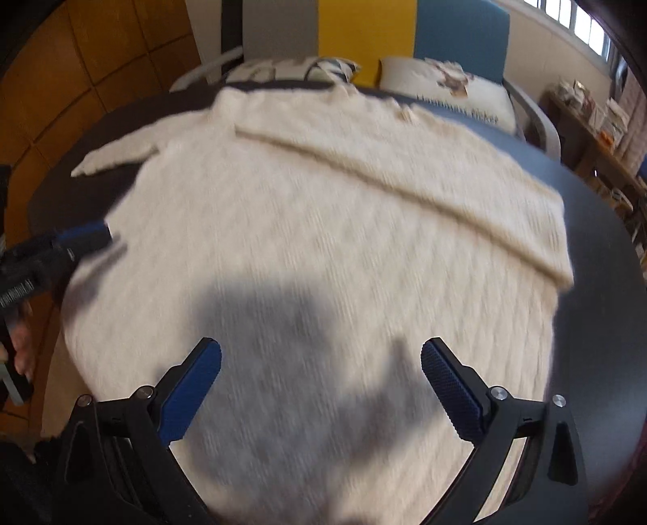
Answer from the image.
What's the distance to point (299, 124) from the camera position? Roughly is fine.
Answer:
11 inches
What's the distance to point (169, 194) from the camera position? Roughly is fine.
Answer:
9 inches
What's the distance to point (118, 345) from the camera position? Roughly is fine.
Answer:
6 inches
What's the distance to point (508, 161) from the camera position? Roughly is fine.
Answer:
10 inches
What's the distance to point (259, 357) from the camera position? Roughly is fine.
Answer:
6 inches
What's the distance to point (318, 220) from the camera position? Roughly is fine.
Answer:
8 inches
